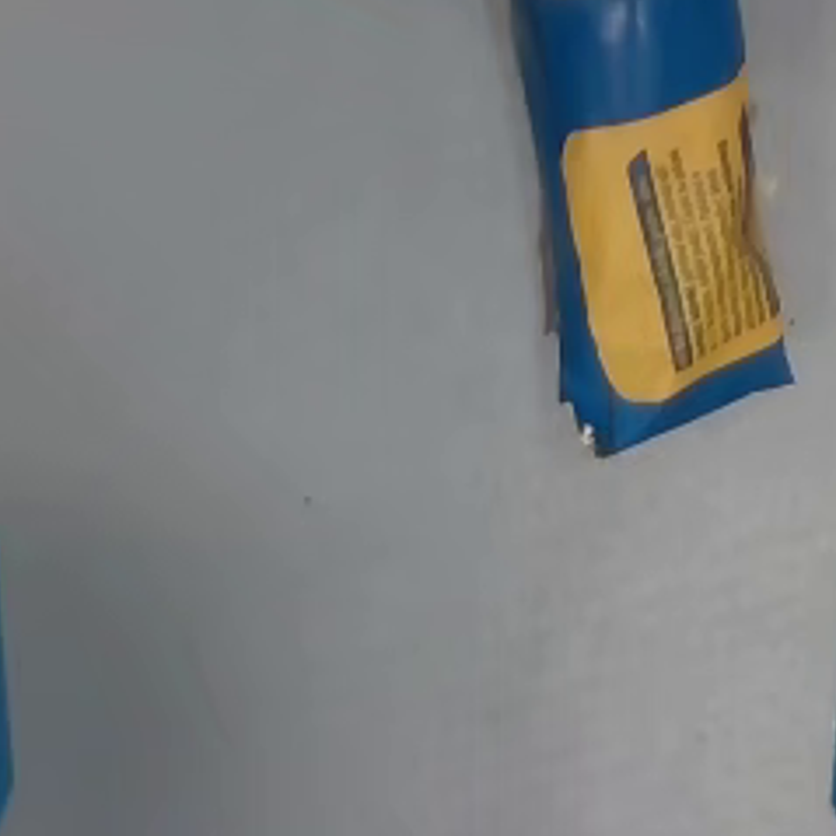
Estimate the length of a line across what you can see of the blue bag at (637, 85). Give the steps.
Actual size ≈ 3.5 cm
Edge pixels: (529, 100), (748, 71)
Size in the image = sqrt((748 - 529)^2 + (100 - 71)^2) = 221 px
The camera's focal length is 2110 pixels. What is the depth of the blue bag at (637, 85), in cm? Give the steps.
Depth = focal length * actual size / size in the image = 2110 * 3.5 / 221 = 33.4 cm
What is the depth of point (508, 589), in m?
0.398
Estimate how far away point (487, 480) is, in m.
0.389
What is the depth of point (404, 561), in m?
0.396
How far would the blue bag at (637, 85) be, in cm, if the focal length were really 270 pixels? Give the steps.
Depth = focal length * actual size / size in the image = 270 * 3.5 / 221 = 4.3 cm
